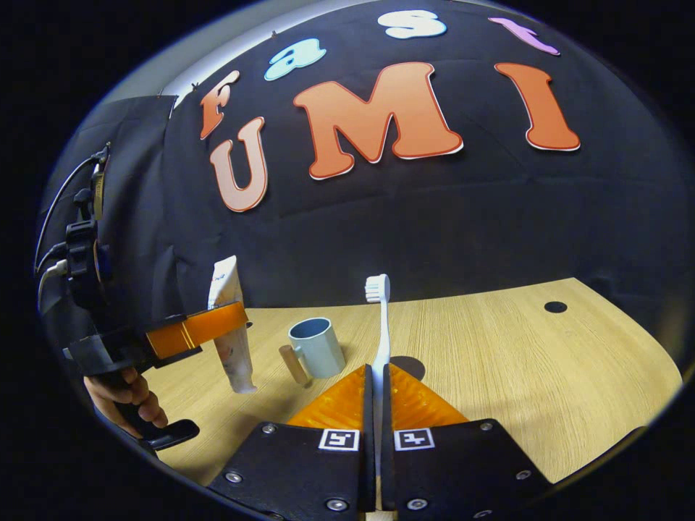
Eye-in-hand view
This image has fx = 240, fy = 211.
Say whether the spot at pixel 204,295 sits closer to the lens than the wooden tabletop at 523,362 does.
no
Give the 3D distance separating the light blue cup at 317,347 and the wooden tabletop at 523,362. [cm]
32.4 cm
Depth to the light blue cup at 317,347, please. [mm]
345 mm
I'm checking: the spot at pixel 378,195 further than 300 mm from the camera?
yes
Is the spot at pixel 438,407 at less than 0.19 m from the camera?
yes
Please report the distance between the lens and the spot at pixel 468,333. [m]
0.369 m
